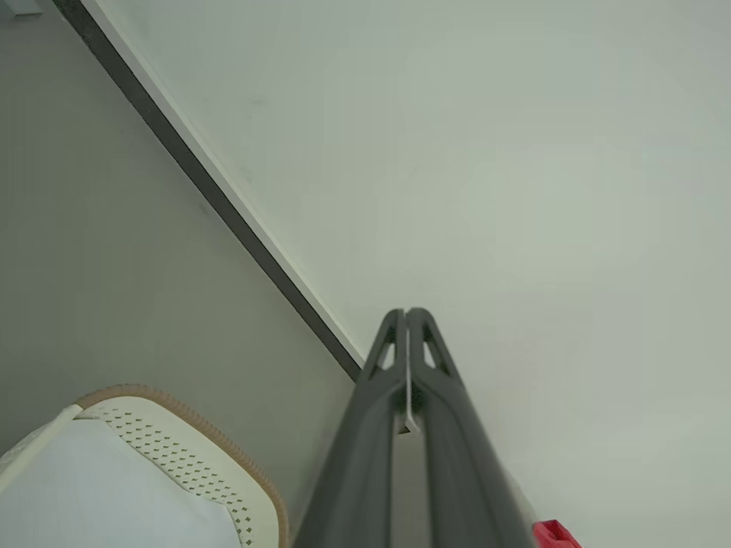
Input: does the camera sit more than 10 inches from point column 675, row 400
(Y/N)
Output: Y.
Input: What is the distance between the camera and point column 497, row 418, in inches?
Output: Around 35.5 inches.
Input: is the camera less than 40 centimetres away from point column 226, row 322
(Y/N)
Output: N.
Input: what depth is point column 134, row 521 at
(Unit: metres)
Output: Around 0.402 metres.
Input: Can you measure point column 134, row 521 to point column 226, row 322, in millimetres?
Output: Around 328 millimetres.
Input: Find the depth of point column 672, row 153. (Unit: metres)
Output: Around 0.518 metres.
